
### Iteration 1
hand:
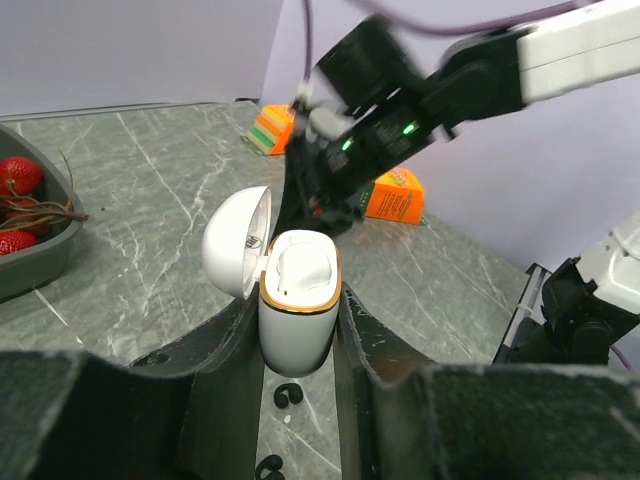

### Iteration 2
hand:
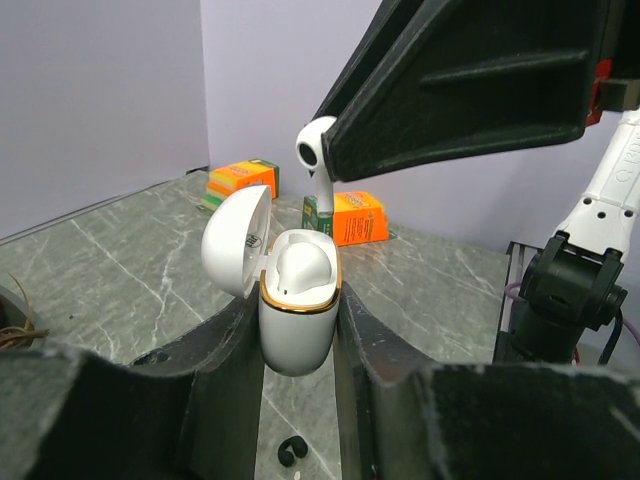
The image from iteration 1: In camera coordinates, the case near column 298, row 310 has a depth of 9.8 centimetres.
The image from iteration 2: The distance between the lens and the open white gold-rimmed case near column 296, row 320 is 10.0 centimetres.
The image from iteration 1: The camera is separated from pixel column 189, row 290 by 42.3 centimetres.
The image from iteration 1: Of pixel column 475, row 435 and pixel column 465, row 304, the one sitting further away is pixel column 465, row 304.
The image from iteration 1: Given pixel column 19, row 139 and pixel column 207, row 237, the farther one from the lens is pixel column 19, row 139.
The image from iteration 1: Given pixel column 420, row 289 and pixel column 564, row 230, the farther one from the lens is pixel column 564, row 230.
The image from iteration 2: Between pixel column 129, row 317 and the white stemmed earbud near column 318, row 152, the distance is 45.0 centimetres.
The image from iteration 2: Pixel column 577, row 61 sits 11.0 centimetres from the camera.
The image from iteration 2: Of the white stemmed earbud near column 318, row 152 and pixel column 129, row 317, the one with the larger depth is pixel column 129, row 317.
